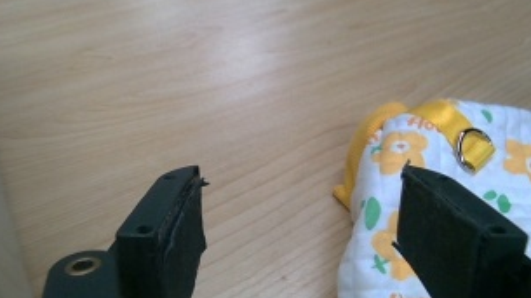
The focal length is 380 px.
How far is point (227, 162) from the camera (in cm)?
24.0
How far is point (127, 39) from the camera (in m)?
0.313
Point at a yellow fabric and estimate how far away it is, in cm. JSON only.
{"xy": [364, 133], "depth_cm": 21.2}
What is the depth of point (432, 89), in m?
0.306
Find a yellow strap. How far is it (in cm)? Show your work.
Location: (469, 142)
Endpoints: (427, 102), (486, 162)
Span in pixels = √((486 − 427)² + (162 − 102)²) = 84 px
True span ≈ 4.3 cm
Distance from the camera = focal length × true span ÷ span in pixels = 380 × 4.3 ÷ 84 = 19.5 cm
